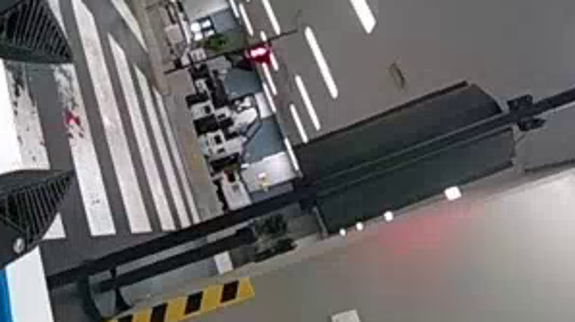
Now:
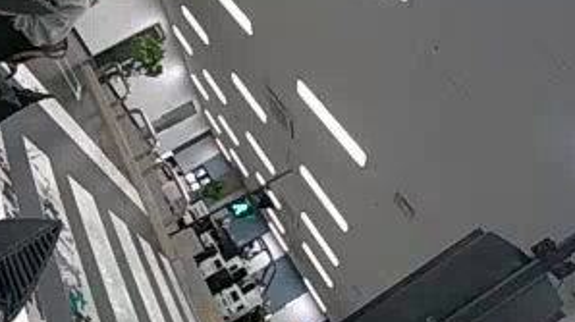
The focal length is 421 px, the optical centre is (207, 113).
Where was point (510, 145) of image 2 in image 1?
[526, 22]
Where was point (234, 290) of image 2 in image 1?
[218, 134]
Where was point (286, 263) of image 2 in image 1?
[272, 123]
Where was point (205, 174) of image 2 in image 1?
[210, 26]
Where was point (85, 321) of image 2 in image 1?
[75, 119]
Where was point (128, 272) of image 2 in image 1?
[121, 95]
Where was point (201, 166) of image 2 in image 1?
[207, 18]
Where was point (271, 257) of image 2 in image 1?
[258, 114]
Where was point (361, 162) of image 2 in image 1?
[368, 29]
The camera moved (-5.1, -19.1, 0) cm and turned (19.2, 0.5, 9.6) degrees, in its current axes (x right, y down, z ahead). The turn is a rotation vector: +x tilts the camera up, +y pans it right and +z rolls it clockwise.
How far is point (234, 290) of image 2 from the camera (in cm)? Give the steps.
Match in image 1: (218, 134)
Lens distortion: small
Without the rotation = (218, 134) rotated by (-19.2, -0.5, -9.6) degrees = (231, 281)
Disparity in y = 281 − 290 = -9 px, too small to triangulate
Estimated depth ≈ 870.7 cm
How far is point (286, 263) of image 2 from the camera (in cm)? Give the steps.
Match in image 1: (272, 123)
Lens distortion: small
Without the rotation = (272, 123) rotated by (-19.2, -0.5, -9.6) degrees = (285, 258)
Disparity in y = 258 − 263 = -5 px, too small to triangulate
Estimated depth ≈ 917.6 cm
